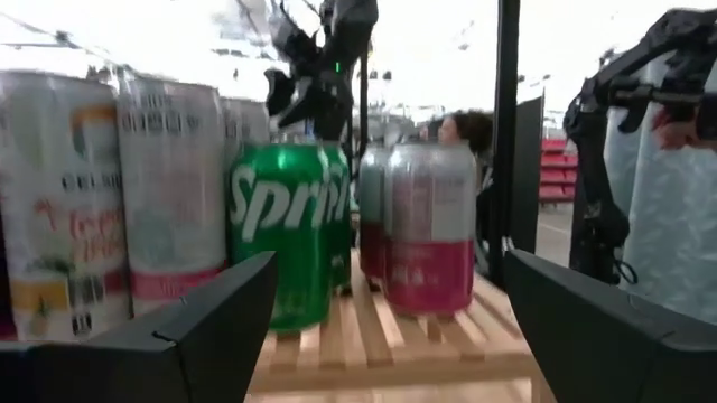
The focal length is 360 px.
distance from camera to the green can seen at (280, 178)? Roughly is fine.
21 centimeters
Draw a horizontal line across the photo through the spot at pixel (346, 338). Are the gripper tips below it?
no
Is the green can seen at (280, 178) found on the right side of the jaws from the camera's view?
no
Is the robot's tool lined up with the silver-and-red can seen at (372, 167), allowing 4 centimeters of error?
yes
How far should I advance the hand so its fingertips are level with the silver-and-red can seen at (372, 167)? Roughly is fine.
22 centimeters
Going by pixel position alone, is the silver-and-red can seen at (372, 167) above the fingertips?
yes
